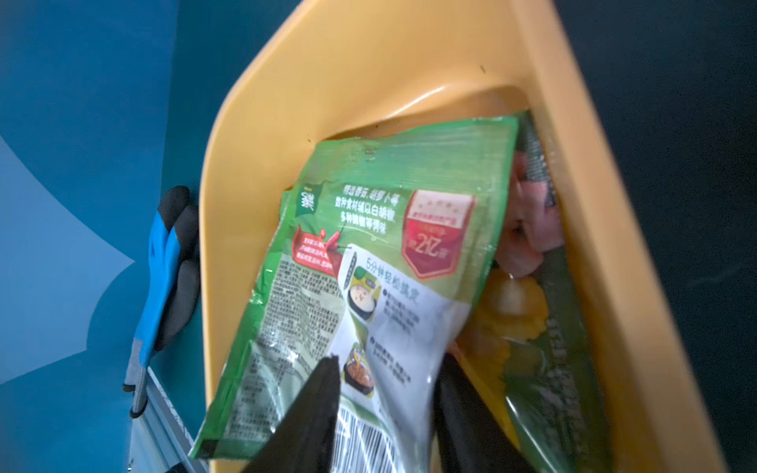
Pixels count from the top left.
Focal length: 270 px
Question: For the gripper to avoid the yellow tray located at column 369, row 67, is the correct image-space direction down or up?
A: up
B: down
Answer: B: down

Question: Would a straight-line move of 50 mm from the gripper's fingertips be too short to reach the packet located at column 377, row 263?
A: No
B: Yes
Answer: A: No

Question: Does a forward move of 200 mm take the gripper's fingertips past the yellow tray located at column 369, row 67?
A: No
B: Yes
Answer: B: Yes

